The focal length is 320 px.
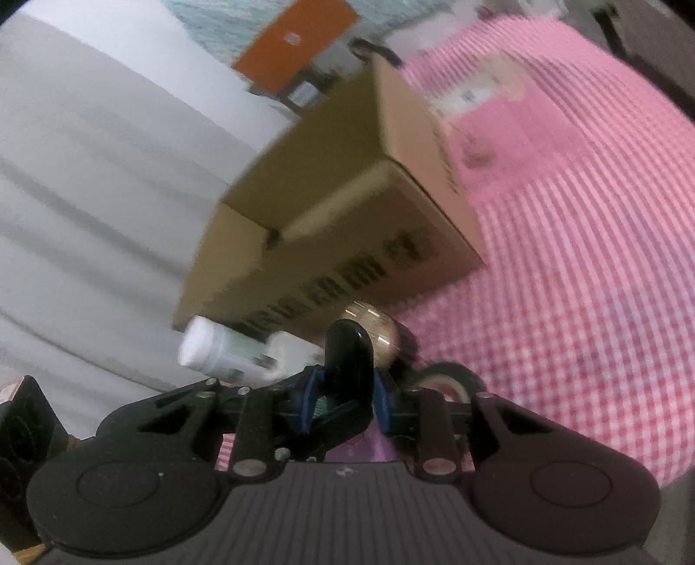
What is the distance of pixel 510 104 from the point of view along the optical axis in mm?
254

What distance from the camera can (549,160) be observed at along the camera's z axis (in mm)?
204

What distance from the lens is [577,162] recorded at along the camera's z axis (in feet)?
0.603

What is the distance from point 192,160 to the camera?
1301 mm

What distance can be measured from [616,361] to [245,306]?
276 millimetres

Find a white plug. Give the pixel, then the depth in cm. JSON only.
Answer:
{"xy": [291, 348], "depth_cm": 27.1}

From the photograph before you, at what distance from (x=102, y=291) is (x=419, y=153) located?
1172mm

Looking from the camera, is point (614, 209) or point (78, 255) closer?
point (614, 209)

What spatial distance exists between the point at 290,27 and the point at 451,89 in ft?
2.588

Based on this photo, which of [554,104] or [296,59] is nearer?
[554,104]

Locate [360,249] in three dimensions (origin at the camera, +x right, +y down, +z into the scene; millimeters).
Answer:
(9, -30, 208)

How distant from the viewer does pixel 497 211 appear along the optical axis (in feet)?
0.743

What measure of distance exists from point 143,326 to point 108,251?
1.046 ft

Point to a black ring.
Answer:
(448,383)

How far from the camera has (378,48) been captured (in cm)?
84.6

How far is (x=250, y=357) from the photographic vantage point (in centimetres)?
29.1

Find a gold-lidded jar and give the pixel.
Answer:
(378,335)

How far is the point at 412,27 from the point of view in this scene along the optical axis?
116.4cm

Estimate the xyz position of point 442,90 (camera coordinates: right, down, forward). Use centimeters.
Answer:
(12.4, -26.6, 34.7)

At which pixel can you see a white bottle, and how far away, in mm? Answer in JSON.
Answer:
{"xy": [213, 352], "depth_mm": 269}

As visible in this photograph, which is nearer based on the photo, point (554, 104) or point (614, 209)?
point (614, 209)
